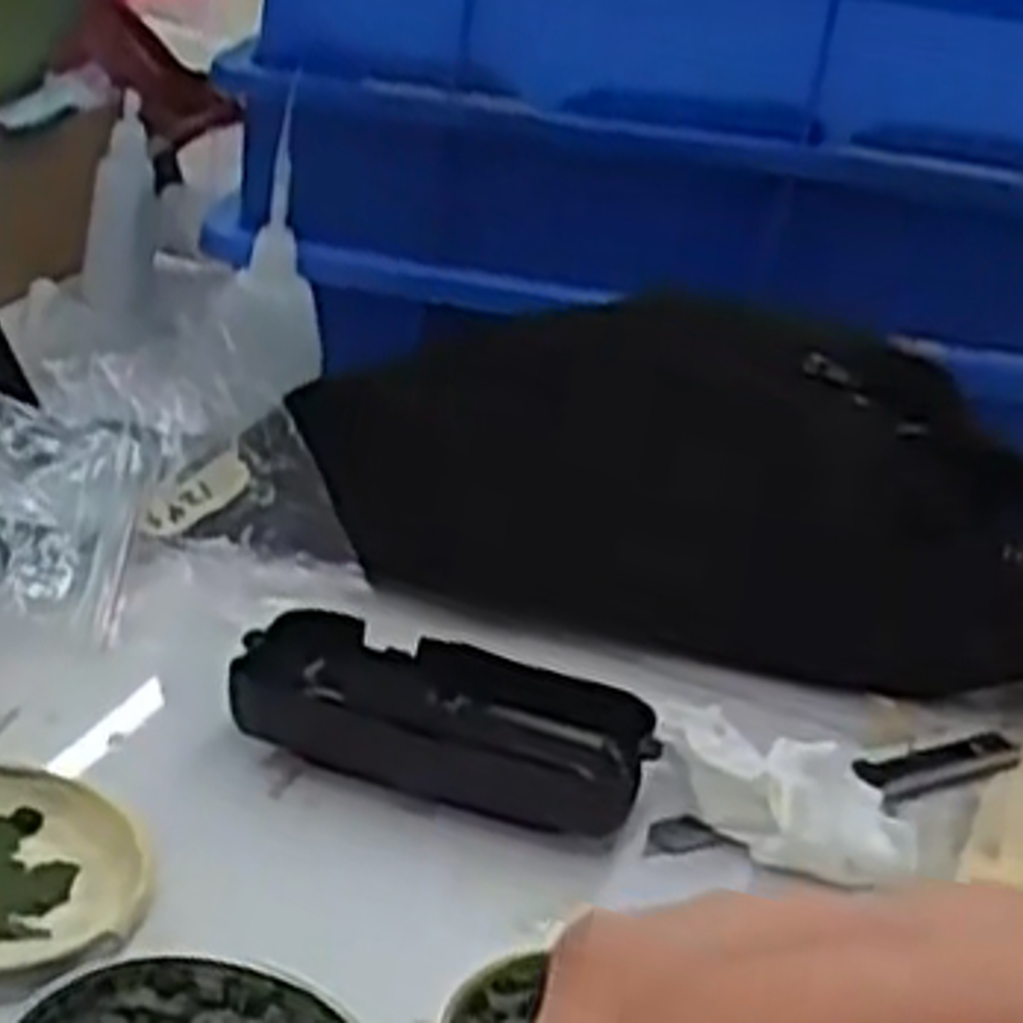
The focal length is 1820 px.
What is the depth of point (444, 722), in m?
0.484
